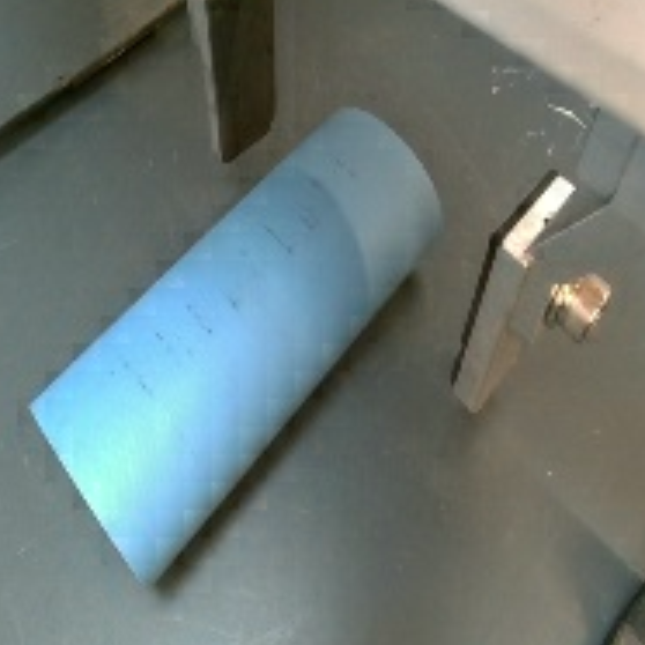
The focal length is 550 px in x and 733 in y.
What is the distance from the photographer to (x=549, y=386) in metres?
0.142

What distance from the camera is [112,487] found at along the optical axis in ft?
0.341

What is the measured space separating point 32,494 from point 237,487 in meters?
0.051

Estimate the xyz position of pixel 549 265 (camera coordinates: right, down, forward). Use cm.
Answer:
(4.3, -0.8, 10.3)

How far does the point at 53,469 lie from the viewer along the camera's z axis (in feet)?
0.442

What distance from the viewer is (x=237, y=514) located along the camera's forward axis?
0.422 ft

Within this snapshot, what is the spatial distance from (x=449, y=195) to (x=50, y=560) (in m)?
0.135

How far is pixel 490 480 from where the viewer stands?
0.131m

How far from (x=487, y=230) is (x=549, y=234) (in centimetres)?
6.6

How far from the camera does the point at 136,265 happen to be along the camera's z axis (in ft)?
0.535

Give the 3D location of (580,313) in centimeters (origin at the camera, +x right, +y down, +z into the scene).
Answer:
(5.1, -0.1, 10.7)

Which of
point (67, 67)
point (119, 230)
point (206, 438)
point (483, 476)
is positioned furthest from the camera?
point (67, 67)

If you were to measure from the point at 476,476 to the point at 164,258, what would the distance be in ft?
0.330

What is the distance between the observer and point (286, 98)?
0.641 ft

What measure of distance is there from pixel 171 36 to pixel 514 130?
132 mm

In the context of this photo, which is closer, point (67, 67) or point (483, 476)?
point (483, 476)

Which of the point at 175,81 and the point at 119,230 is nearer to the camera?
the point at 119,230

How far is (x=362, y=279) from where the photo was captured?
13.2cm

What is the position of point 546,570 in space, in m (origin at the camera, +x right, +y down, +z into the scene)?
(0.051, 0.042, 0.122)

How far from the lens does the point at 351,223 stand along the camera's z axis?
0.434ft

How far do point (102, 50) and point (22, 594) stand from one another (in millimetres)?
143

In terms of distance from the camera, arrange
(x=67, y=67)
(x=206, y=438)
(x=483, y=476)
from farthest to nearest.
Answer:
(x=67, y=67) → (x=483, y=476) → (x=206, y=438)

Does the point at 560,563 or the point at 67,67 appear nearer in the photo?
the point at 560,563
